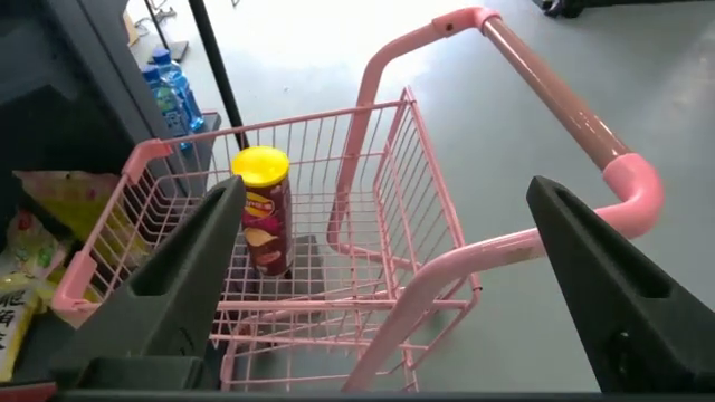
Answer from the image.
1. Depth check: which is nearer the camera, pixel (404, 69) or pixel (474, 365)?
pixel (474, 365)
2. Does pixel (20, 298) sit beyond the 300 millimeters mark from the camera? Yes or no?
yes
3. I'd like to know the distance between pixel (404, 69) and pixel (512, 109). Measure in mm.
635
4. Let me know the depth of pixel (141, 333). Measure in mm.
71
5. Would you say pixel (616, 103) is behind pixel (552, 309), depth-wise, from the camera's view? Yes or no?
yes
